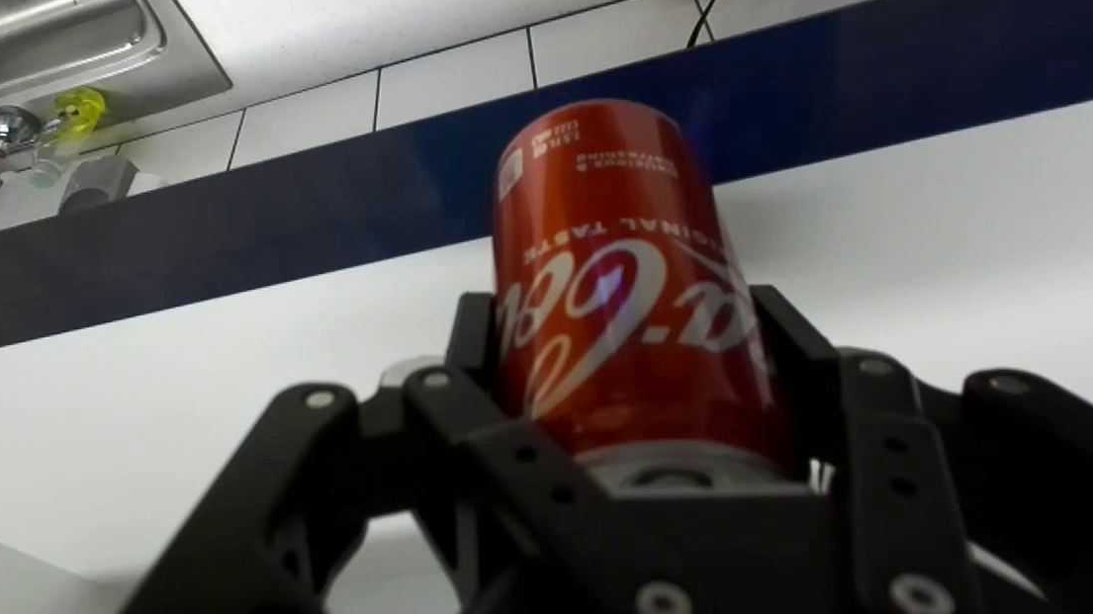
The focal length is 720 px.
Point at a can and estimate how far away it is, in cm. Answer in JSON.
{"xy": [632, 360], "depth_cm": 12.4}
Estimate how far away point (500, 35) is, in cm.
93.1
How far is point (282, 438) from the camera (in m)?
0.11
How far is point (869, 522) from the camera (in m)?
0.08
